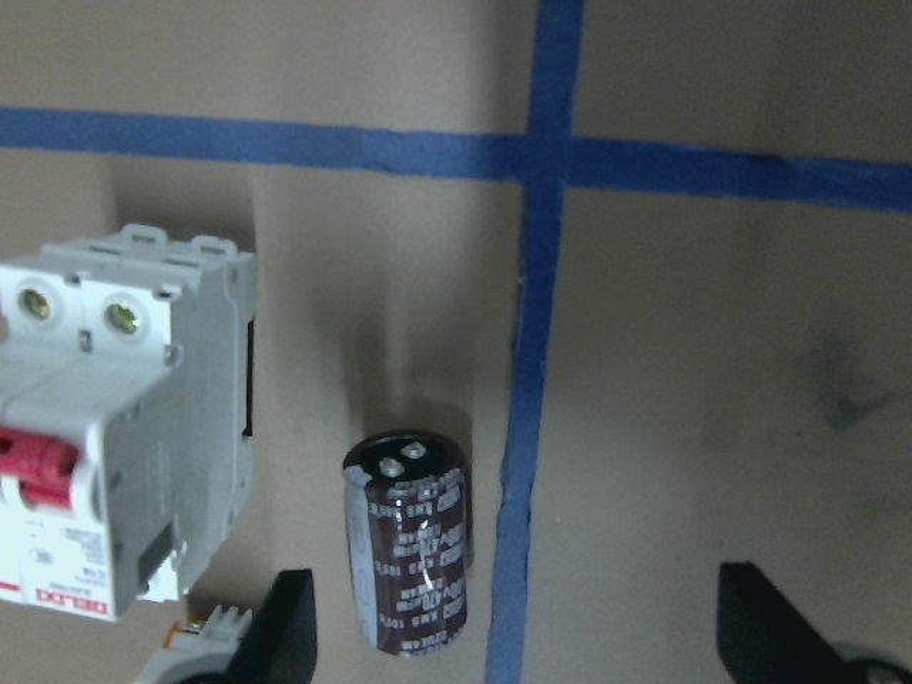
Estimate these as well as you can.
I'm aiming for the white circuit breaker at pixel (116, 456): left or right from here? left
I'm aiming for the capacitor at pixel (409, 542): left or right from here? left
